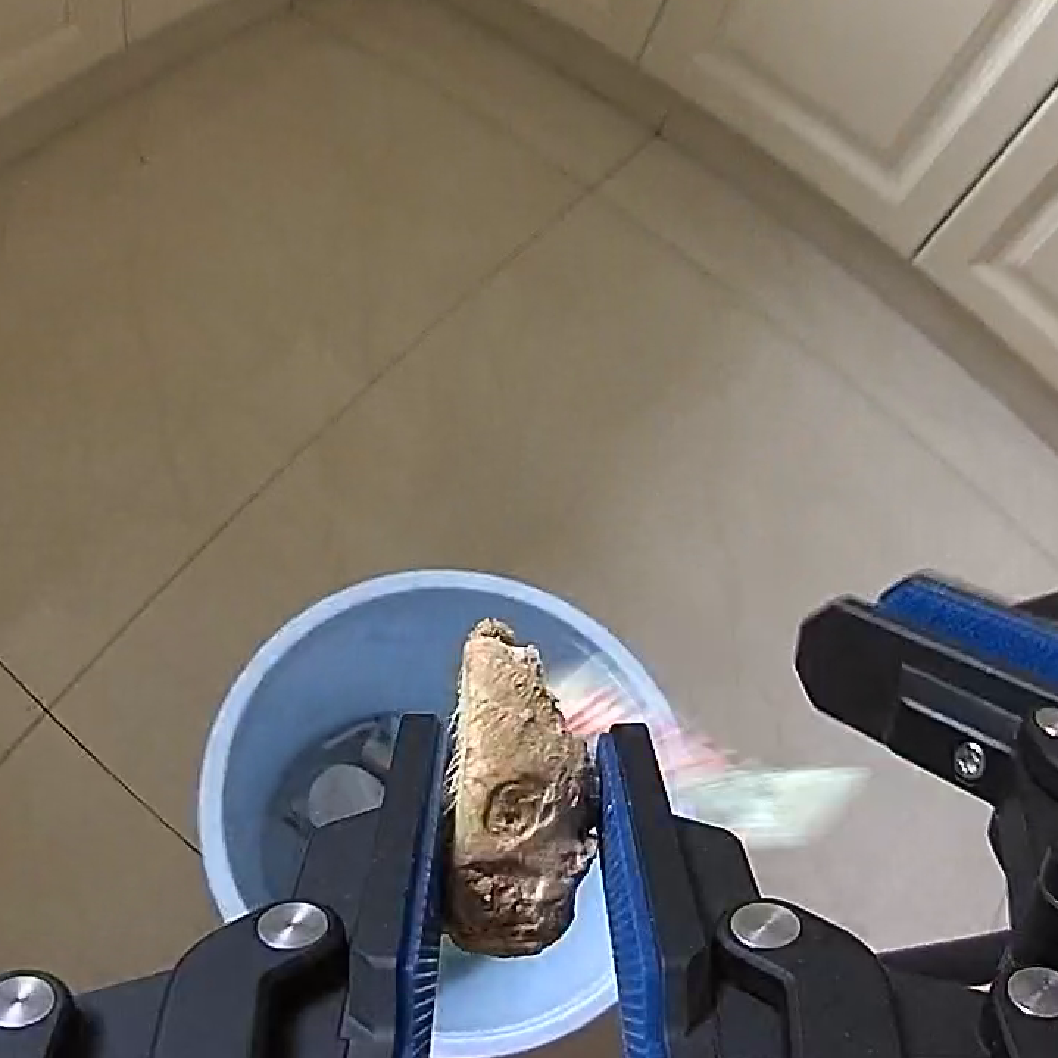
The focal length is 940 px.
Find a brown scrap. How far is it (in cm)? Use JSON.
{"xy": [517, 811], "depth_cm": 10.2}
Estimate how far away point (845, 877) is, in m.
0.735
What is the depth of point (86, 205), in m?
0.840
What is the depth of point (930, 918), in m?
0.738
